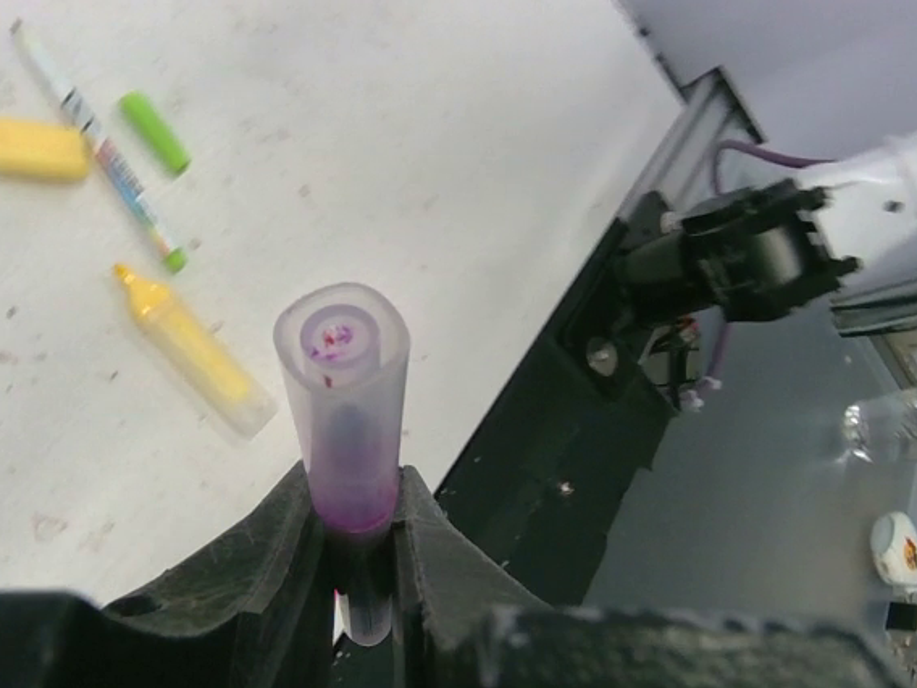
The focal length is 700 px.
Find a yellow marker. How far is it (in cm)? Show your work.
Location: (163, 315)
Edge pixels: (116, 265), (263, 425)
Span in pixels = √((263 - 116)² + (425 - 265)²) = 217 px
Real span ≈ 10.4 cm
Depth = focal length × real span / span in pixels = 700 × 10.4 / 217 = 33.5 cm
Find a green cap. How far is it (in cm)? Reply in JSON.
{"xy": [139, 113], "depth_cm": 34.5}
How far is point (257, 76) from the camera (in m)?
0.397
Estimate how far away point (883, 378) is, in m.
0.797
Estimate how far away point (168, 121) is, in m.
0.362
